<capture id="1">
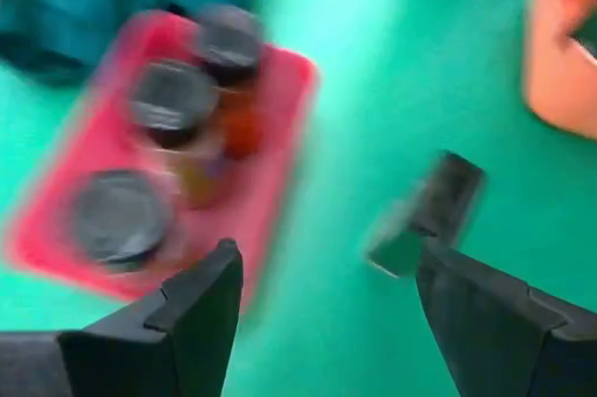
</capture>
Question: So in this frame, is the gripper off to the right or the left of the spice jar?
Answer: right

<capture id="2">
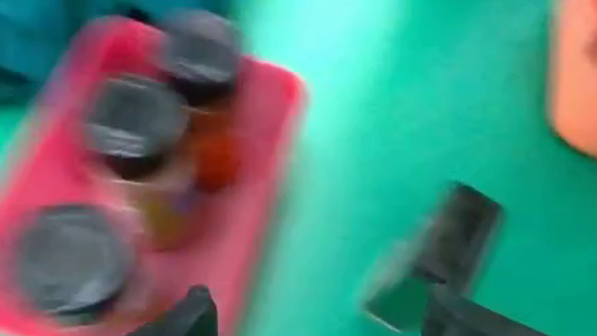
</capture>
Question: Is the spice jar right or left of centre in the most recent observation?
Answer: left

